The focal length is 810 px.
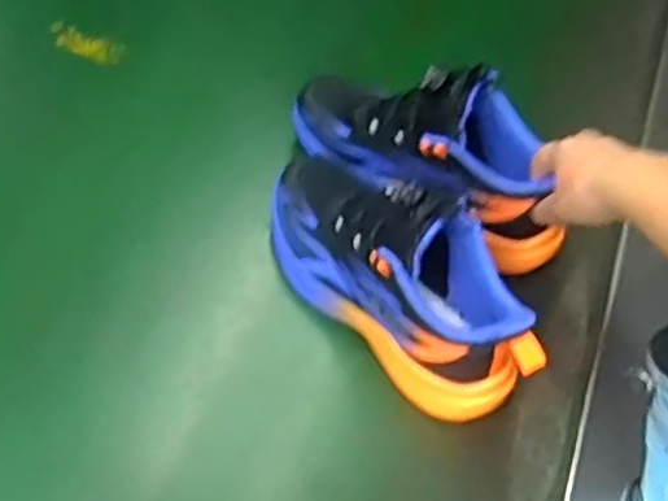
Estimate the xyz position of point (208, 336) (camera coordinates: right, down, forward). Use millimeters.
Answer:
(-99, 68, 637)

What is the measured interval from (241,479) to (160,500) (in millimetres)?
58

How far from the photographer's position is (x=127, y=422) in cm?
59.6

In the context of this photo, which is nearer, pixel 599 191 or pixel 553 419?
pixel 599 191

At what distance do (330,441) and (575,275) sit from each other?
23.9 cm

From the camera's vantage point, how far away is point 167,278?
654 millimetres

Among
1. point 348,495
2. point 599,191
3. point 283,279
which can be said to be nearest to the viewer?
point 599,191

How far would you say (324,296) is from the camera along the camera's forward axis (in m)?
0.603

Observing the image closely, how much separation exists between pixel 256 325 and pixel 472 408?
18.4 cm

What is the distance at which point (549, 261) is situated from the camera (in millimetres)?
656

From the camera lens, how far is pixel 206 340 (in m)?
0.636

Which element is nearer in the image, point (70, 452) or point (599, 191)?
point (599, 191)

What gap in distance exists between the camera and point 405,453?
58.1 cm

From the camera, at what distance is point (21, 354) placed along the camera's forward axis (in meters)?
0.606

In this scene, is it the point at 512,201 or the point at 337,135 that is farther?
the point at 337,135

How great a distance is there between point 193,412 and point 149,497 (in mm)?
70

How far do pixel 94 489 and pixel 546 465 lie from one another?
31.5 cm

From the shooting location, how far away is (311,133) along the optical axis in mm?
693

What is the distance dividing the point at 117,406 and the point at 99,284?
0.101 metres

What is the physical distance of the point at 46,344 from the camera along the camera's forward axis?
0.615 meters

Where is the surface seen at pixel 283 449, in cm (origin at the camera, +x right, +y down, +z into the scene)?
(-3.7, 14.5, 59.3)

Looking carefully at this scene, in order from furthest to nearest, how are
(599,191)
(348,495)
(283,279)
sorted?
(283,279)
(348,495)
(599,191)

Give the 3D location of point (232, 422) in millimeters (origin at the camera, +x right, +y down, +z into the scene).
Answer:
(-75, 127, 602)
